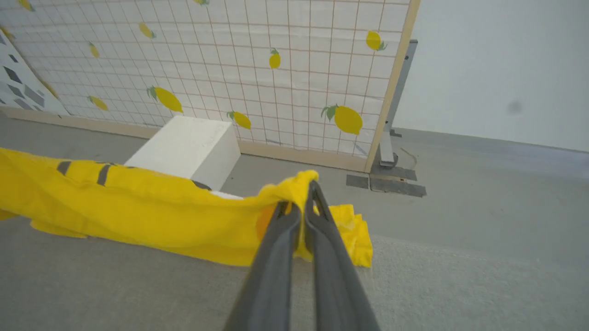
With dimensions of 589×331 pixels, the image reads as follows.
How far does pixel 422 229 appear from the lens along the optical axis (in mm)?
625

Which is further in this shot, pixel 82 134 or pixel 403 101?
pixel 82 134

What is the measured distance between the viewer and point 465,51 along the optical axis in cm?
60.3

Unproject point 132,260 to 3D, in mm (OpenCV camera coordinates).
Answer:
(-156, 92, 214)

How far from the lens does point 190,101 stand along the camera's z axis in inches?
29.01

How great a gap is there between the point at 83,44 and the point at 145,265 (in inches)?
32.80

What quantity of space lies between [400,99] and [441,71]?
0.134 metres

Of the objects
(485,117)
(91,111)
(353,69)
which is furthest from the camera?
(91,111)

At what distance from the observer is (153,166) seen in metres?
0.625

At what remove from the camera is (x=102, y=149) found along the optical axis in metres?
0.912

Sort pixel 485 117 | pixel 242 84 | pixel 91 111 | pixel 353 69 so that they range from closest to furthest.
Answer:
pixel 353 69
pixel 242 84
pixel 485 117
pixel 91 111

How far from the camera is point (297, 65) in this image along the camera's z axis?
57.2 cm

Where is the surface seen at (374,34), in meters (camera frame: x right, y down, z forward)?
(0.173, -0.283, 0.483)

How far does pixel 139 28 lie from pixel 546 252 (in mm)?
1225

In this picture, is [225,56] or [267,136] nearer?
[225,56]

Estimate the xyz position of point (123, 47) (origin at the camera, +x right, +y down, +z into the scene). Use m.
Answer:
(-0.504, -0.347, 0.647)

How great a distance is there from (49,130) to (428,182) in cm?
164.2

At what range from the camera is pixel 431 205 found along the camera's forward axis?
2.233 feet

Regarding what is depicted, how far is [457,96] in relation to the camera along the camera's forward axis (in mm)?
692

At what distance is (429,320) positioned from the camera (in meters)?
0.178

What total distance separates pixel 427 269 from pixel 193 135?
0.698 meters

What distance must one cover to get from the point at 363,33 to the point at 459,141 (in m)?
0.581
